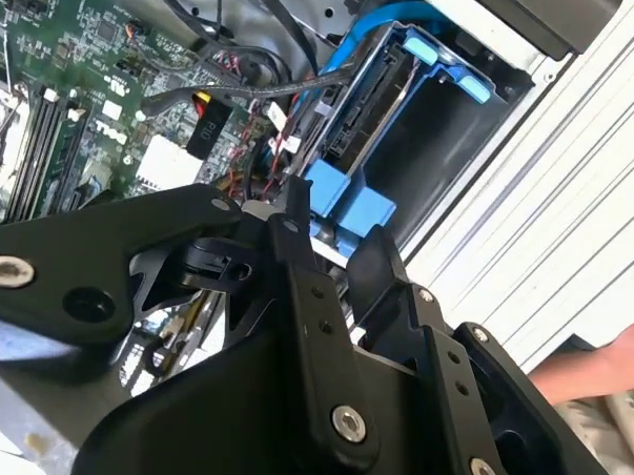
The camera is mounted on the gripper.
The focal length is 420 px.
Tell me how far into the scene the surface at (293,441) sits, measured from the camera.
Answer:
6.4 cm
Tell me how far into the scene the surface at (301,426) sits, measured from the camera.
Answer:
6.3 cm
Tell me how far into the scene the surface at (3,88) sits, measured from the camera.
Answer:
33.1 cm
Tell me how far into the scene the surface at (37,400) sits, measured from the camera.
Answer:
6.1 cm
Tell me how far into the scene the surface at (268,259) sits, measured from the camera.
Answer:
10.6 cm
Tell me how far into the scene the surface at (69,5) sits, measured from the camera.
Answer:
30.9 cm
